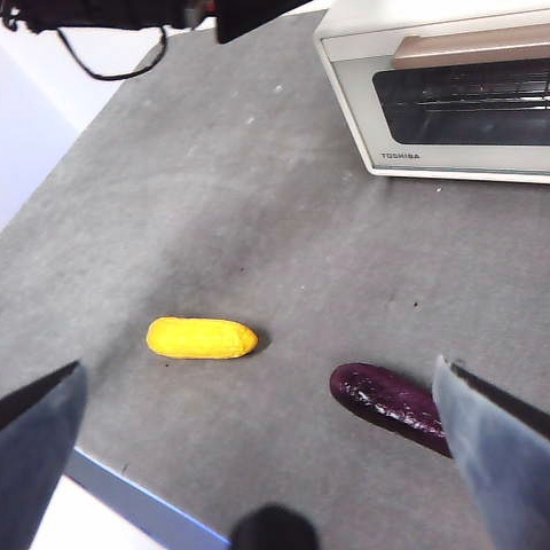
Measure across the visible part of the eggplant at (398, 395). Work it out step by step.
Real span ≈ 4.4 cm
Opposite edges: (385, 428), (407, 377)
Apparent span = √((407 − 385)² + (428 − 377)²) = 56 px
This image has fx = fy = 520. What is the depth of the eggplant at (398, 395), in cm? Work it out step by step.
Distance from the camera = focal length × real span / apparent span = 520 × 4.4 / 56 = 40.9 cm
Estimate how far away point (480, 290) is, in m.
0.47
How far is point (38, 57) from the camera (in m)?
1.38
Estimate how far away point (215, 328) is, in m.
0.53
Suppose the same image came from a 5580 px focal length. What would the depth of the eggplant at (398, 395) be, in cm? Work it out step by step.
Distance from the camera = focal length × real span / apparent span = 5580 × 4.4 / 56 = 438.4 cm
